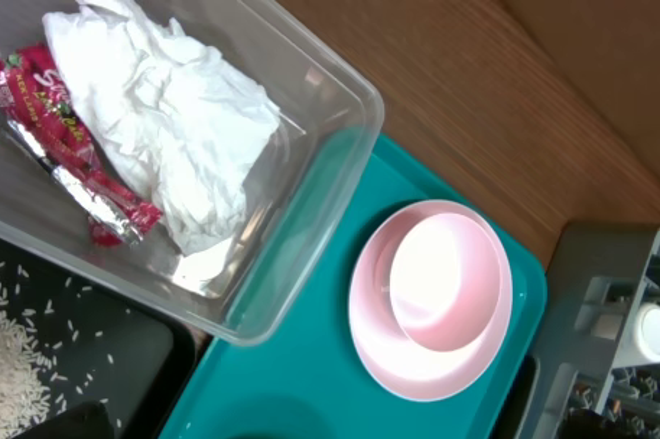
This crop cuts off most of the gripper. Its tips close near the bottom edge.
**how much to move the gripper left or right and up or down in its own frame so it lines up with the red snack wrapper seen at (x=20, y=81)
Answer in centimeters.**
18.6 cm left, 4.7 cm up.

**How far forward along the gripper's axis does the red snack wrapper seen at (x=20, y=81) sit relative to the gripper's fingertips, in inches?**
8.6 in.

